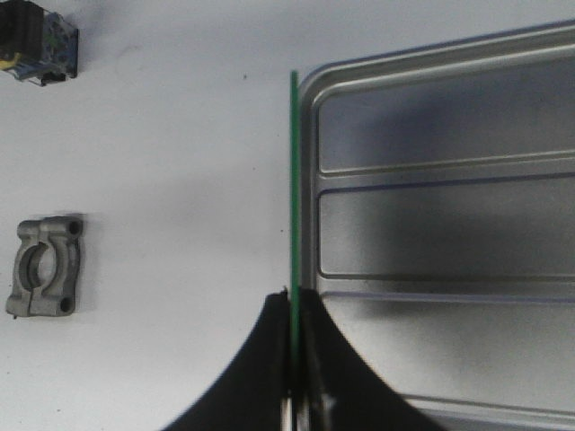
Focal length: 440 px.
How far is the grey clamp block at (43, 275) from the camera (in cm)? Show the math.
True size ≈ 5.3 cm
Opposite edges: (39, 315), (51, 217)
Apparent size = sqrt((51 - 39)^2 + (315 - 217)^2) = 99 px
Depth = focal length * true size / apparent size = 440 * 5.3 / 99 = 23.6 cm
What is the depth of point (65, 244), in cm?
24.0
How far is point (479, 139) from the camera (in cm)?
17.7
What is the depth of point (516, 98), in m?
0.175
